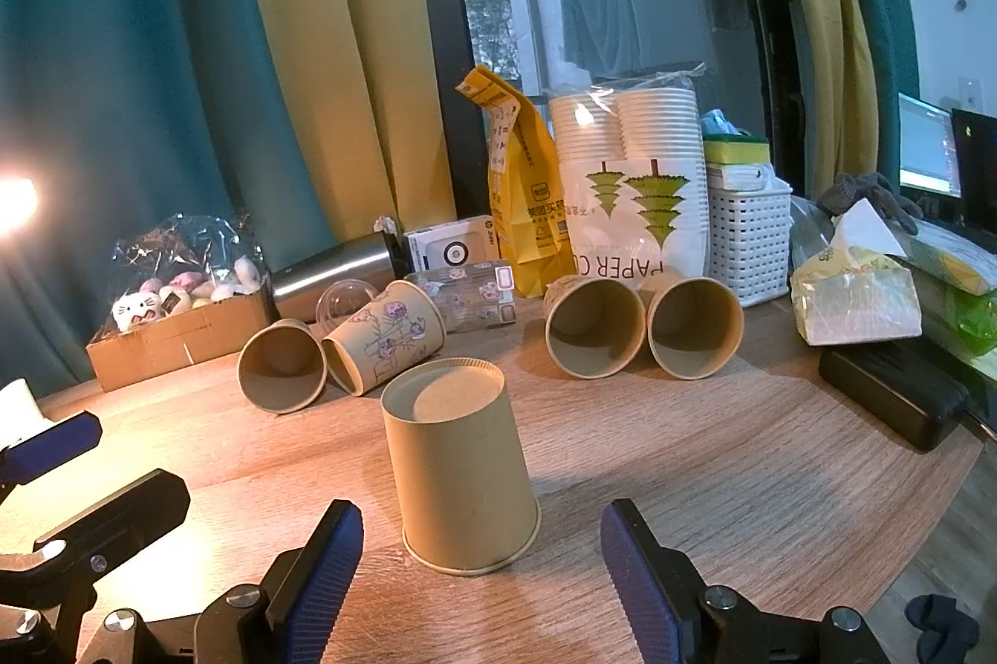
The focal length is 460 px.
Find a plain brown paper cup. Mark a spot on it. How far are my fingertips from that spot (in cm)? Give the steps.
Where the fingertips would meet: at (485, 513), depth ≈ 12.9 cm
Plain brown paper cup: at (465, 494), depth ≈ 17.7 cm
Ahead = object depth - fingertip depth = 17.7 - 12.9 = 4.8 cm
Right of the fingertips ≈ -0.7 cm
Down from the fingertips ≈ 0.6 cm
Straight-line distance = √(ahead² + right² + down²) = √(4.8² + (-0.7)² + 0.6²) = 4.9 cm
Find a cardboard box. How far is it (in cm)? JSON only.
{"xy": [218, 330], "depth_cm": 46.7}
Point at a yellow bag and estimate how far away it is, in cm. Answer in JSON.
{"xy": [523, 158], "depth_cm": 44.5}
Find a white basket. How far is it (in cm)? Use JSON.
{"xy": [749, 222], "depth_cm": 34.1}
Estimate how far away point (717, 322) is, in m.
0.304
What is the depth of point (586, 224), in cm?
39.0
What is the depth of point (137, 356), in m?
0.436
